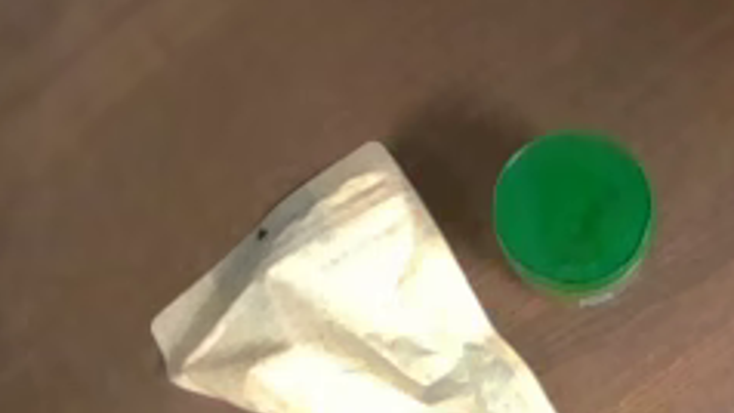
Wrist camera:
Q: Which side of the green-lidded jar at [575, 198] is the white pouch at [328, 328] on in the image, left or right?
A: left
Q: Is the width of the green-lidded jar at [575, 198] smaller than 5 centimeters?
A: no
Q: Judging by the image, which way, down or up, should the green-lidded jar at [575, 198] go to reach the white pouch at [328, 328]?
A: down
